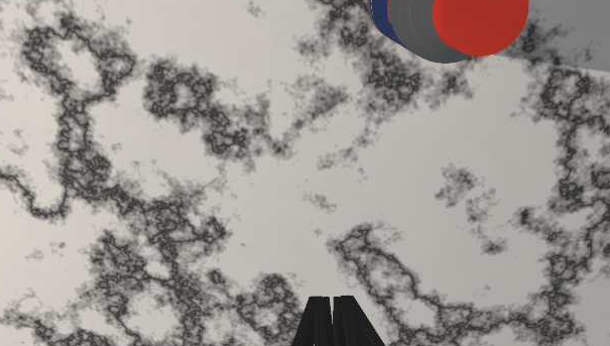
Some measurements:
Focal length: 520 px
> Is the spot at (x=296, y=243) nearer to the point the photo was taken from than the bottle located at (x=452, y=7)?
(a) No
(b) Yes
a
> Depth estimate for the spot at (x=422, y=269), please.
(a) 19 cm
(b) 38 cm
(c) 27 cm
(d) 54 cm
b
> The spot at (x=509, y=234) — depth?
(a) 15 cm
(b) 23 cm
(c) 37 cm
c
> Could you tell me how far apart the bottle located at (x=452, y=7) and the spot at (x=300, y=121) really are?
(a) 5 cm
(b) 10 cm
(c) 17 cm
c
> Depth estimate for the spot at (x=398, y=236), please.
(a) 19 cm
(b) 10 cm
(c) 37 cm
c
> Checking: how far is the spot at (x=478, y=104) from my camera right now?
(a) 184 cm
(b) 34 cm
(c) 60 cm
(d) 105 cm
b
